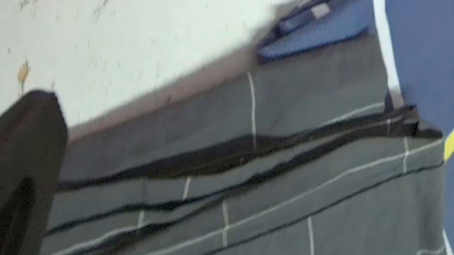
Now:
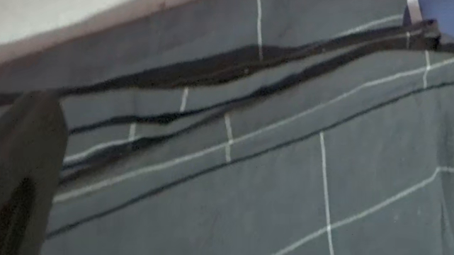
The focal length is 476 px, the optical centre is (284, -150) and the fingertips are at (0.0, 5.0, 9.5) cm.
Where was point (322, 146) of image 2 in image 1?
[310, 230]
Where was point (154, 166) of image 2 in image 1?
[159, 251]
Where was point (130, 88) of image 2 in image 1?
[140, 178]
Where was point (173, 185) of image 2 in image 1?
out of view
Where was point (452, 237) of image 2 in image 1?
out of view
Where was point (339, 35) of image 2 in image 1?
[326, 123]
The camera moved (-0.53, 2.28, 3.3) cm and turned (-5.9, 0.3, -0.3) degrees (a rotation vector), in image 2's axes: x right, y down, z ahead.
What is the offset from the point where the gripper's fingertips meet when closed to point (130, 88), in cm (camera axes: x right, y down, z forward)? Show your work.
In image 1: (140, 178)
Lens distortion: small, but non-square pixels can throw off triangulation
Estimated depth ≈ 15.3 cm
Right of the camera ≈ -5.0 cm
Down from the camera ≈ 7.2 cm
Offset = (right, down, depth) - fingertips = (-5.0, 7.2, 15.3) - (0.0, 5.0, 9.5) = (-5.0, 2.2, 5.8) cm
Between the fingers? no
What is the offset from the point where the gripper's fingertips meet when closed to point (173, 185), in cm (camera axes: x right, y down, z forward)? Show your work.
In image 1: out of view, so can't triangulate
Estimated depth ≈ 16.3 cm
Right of the camera ≈ -3.8 cm
Down from the camera ≈ 10.8 cm
Offset = (right, down, depth) - fingertips = (-3.8, 10.8, 16.3) - (0.0, 5.0, 9.5) = (-3.8, 5.8, 6.8) cm
Between the fingers? no
